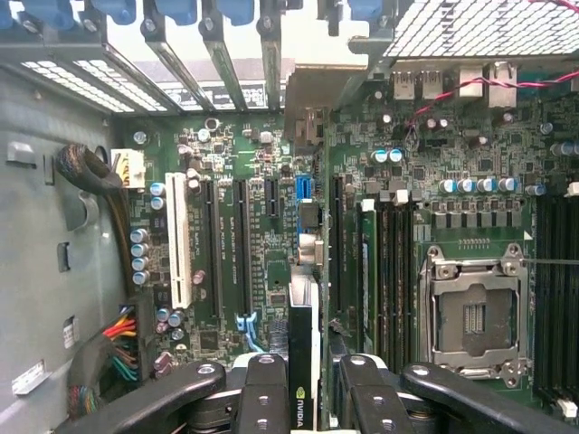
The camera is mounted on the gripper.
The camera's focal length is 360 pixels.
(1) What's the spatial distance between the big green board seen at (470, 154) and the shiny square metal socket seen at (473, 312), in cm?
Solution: Approx. 10.8 cm
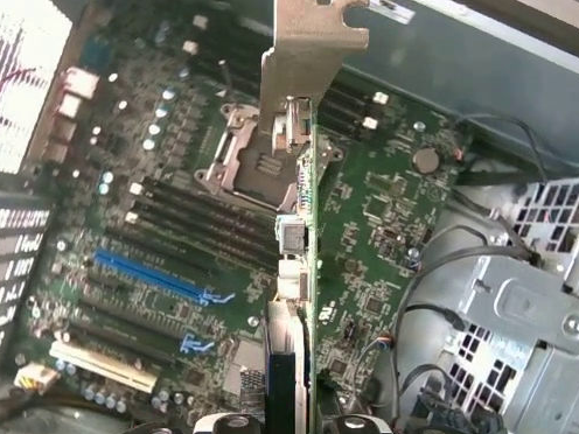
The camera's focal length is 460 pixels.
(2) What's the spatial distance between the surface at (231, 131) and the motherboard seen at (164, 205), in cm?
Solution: Approx. 7.9 cm
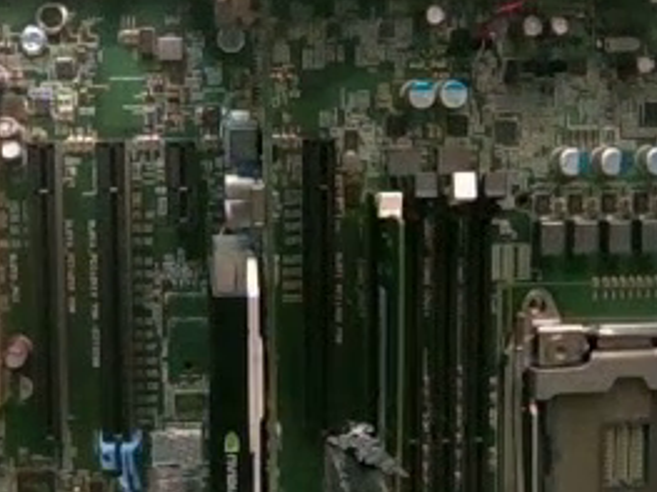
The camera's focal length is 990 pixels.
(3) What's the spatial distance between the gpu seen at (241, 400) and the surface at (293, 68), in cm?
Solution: Approx. 11.0 cm
